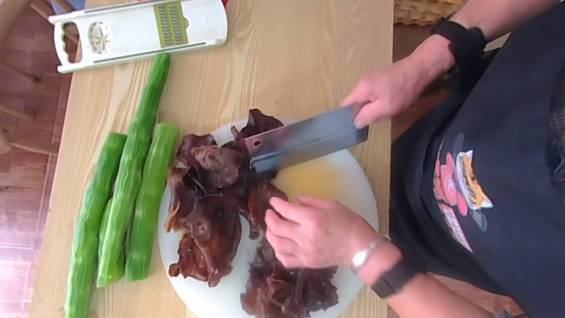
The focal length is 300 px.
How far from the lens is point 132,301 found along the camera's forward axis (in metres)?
0.49

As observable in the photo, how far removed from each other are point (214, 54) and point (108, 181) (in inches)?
11.70

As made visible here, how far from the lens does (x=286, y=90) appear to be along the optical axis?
0.56m

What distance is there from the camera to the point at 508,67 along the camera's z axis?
253 millimetres

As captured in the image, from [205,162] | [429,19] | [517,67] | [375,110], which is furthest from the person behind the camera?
[429,19]

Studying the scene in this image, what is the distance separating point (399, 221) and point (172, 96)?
530 millimetres

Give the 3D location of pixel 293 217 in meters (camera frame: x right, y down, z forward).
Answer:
(0.014, 0.079, 0.400)

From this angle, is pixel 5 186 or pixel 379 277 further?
pixel 5 186

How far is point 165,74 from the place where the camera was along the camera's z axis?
1.793 feet

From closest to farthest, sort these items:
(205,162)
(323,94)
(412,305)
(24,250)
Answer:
(412,305)
(205,162)
(323,94)
(24,250)

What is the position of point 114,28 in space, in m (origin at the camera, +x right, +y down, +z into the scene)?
(-0.316, -0.244, 0.551)

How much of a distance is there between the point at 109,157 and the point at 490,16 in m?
0.57

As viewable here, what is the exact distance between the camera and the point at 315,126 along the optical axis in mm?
450

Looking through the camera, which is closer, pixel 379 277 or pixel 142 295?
pixel 379 277

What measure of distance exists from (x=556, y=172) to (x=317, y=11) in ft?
1.67

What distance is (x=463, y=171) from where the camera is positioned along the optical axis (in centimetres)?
27.4

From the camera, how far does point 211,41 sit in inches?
21.83

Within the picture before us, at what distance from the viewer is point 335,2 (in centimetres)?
59.9

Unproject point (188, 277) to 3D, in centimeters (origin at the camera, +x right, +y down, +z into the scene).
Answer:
(-15.1, 19.1, 47.2)

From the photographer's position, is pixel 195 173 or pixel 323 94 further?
pixel 323 94

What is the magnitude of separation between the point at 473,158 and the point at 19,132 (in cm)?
165.3

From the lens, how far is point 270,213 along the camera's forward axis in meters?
0.44

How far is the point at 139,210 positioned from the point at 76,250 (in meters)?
0.12
